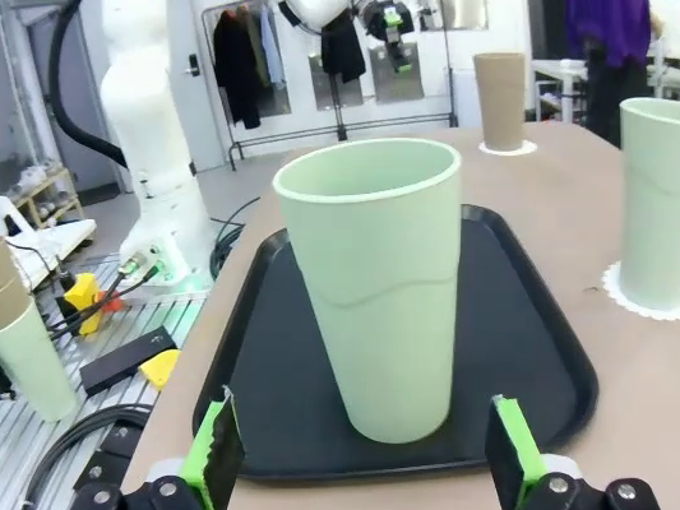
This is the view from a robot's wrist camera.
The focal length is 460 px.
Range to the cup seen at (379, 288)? Roughly 196 mm.
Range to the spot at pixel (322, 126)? Roughly 3911 mm.
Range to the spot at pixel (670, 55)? Roughly 2265 mm.
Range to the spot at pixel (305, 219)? Roughly 187 mm.
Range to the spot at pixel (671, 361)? Roughly 263 mm.
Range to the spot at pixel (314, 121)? Roughly 3888 mm.
